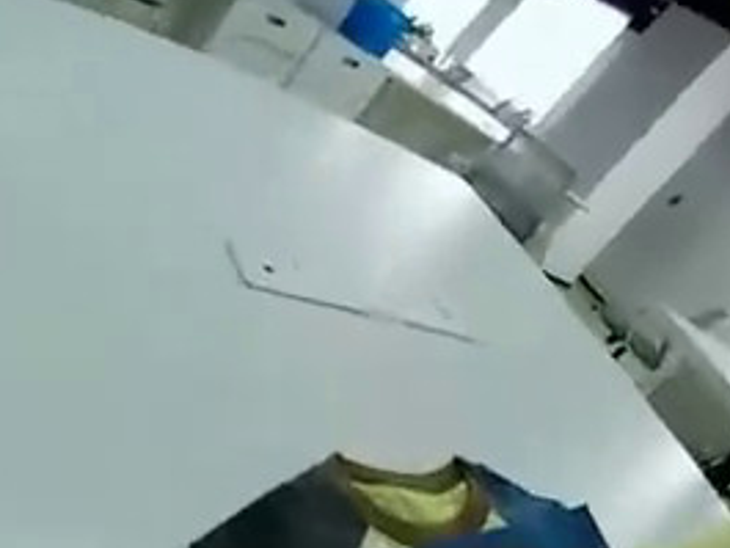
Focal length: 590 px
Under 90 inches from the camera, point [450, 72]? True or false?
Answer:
False
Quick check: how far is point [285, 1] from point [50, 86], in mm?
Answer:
About 2206 millimetres
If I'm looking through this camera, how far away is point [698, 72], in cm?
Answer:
About 391.2 centimetres
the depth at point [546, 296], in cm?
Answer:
About 99.5 centimetres
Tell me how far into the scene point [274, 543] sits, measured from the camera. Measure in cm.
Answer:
About 26.2 centimetres
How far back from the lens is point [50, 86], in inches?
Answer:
About 20.4 inches
